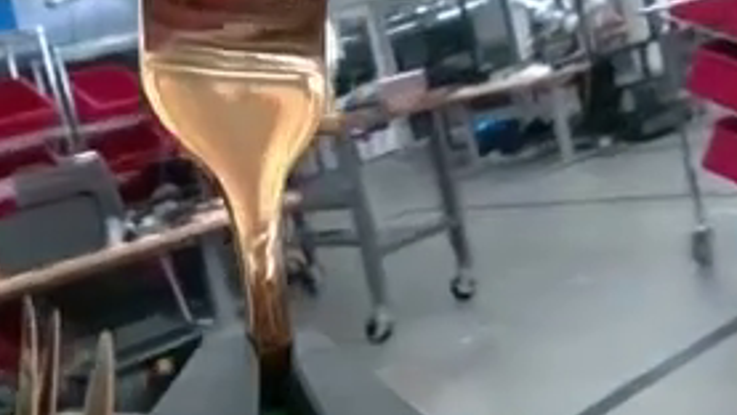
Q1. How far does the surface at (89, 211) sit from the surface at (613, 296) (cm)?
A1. 210.2

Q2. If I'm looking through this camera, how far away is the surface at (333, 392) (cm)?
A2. 8.7

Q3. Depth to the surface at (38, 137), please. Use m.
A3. 3.724

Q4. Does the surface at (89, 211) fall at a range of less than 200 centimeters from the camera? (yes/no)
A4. no

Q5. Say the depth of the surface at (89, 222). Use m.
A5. 3.012

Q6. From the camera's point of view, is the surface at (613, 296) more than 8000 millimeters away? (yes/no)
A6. no

